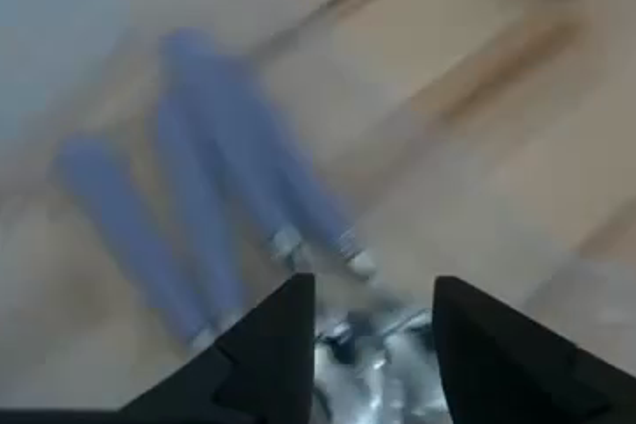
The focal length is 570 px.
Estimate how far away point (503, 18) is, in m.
0.250
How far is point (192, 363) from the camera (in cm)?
6.9
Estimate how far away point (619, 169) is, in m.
0.249
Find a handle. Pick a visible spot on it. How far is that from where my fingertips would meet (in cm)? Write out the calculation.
Where the fingertips would meet: at (383, 307), depth: about 11.0 cm
Handle: at (90, 166), depth: about 21.0 cm
Forward = object depth - fingertip depth = 21.0 - 11.0 = 10.0 cm
Right of the fingertips: about -9.9 cm
Down from the fingertips: about -3.4 cm
Straight-line distance = sqrt(forward^2 + right^2 + down^2) = sqrt(10.0^2 + (-9.9)^2 + (-3.4)^2) = 14.5 cm
